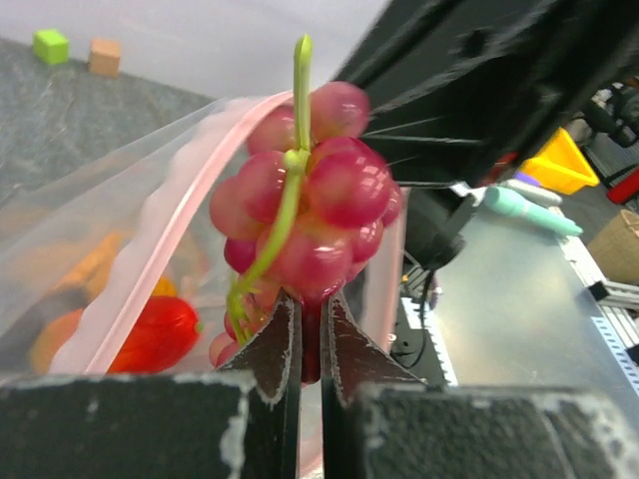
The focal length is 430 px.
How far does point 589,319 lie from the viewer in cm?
66.6

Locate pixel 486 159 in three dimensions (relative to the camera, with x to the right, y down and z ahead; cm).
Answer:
(6.4, -3.1, 16.5)

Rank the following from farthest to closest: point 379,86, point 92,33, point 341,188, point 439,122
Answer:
point 92,33
point 439,122
point 379,86
point 341,188

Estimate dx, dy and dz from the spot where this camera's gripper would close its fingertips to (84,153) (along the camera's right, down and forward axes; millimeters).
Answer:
(-231, -105, 275)

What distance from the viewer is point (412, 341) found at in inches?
18.27

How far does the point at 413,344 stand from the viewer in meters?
0.46

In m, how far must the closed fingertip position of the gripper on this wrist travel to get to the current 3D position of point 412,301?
0.38

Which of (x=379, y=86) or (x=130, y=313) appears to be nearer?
(x=130, y=313)

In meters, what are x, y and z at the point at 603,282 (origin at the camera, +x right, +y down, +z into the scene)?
(0.469, 0.072, 0.706)

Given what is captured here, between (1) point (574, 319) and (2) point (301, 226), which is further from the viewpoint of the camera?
(1) point (574, 319)

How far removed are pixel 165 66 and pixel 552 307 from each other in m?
0.64

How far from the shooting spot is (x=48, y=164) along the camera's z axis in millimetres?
398

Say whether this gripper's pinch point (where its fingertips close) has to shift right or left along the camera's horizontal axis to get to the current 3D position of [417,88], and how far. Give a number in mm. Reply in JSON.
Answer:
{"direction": "right", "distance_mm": 33}

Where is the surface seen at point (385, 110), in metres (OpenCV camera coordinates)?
(0.022, -0.042, 0.141)

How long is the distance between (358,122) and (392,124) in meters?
0.03

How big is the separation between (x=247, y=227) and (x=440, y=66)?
0.249 ft

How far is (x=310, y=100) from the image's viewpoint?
126 mm

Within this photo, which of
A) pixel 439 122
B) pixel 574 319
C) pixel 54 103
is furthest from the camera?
pixel 574 319

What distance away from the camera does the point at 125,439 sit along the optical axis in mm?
31

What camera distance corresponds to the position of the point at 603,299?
70.3 centimetres

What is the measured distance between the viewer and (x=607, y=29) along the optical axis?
0.13 metres

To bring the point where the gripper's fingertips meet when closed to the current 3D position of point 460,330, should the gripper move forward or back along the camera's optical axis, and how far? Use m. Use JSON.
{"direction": "forward", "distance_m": 0.365}

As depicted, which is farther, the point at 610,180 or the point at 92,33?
the point at 610,180

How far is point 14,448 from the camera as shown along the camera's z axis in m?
0.03

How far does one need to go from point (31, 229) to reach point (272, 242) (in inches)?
12.66

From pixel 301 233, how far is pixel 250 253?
0.068 feet

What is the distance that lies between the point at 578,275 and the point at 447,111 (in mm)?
714
